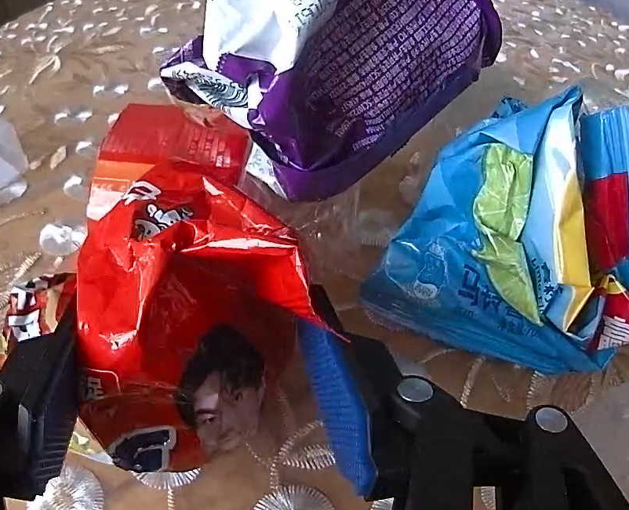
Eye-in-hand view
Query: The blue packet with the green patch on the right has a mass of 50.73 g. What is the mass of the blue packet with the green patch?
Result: The blue packet with the green patch has a mass of 50.73 g.
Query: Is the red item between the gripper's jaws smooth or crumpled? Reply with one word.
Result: Crumpled
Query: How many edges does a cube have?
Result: Twelve edges
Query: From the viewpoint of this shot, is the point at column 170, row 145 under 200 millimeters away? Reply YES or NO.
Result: YES
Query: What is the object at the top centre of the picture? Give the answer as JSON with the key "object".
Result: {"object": "purple and white plastic packet"}
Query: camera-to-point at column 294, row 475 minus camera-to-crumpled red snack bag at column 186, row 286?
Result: about 34 millimeters
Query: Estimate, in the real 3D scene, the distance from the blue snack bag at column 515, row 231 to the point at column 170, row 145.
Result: about 119 millimeters
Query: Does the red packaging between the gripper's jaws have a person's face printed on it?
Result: Yes, a person's face is printed on its lower part.
